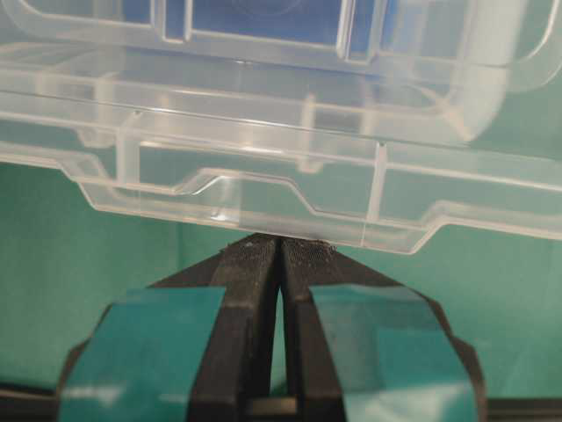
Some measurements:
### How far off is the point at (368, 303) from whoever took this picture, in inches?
roughly 3.4 inches

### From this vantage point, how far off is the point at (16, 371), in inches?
roughly 16.5 inches

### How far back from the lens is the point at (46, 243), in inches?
roughly 15.2 inches

